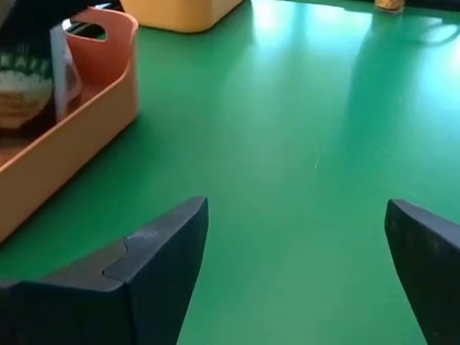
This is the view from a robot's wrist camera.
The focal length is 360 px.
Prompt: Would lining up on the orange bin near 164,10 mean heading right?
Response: Nope.

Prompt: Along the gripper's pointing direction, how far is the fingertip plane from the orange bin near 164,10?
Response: About 0.353 metres.

